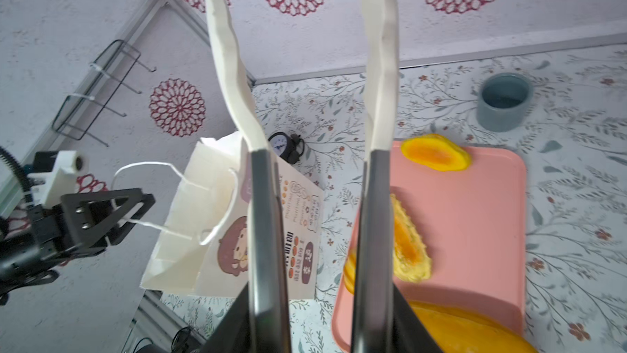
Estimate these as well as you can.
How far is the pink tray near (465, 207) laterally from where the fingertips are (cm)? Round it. I'd say 26 centimetres right.
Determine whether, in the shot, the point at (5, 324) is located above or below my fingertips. In the shot, the point at (5, 324) is below the fingertips.
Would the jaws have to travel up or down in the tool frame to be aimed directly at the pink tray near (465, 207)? It's down in the gripper's frame.
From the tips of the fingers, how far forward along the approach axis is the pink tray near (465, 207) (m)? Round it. About 0.26 metres along the axis.
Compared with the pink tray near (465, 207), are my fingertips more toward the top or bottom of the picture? The fingertips are nearer the bottom of the picture than the pink tray near (465, 207).
